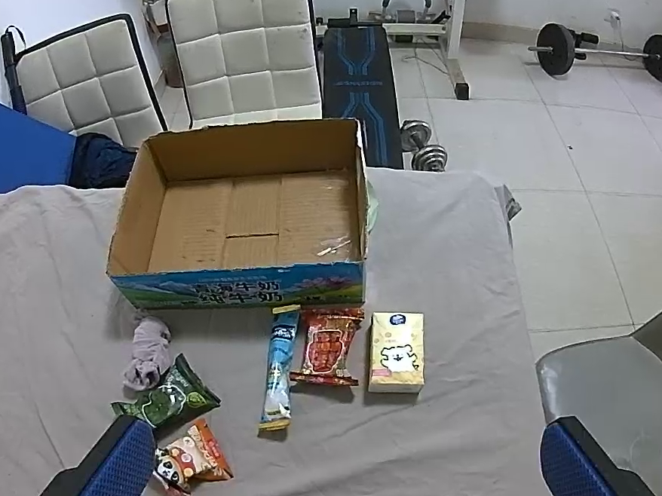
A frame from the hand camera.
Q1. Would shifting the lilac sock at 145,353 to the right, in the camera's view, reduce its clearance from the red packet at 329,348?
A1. Yes

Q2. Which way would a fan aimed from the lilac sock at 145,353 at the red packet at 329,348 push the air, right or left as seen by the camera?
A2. Right

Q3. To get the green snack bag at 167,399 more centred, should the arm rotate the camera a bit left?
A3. Yes

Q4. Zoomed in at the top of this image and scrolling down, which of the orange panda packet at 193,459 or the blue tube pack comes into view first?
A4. The blue tube pack

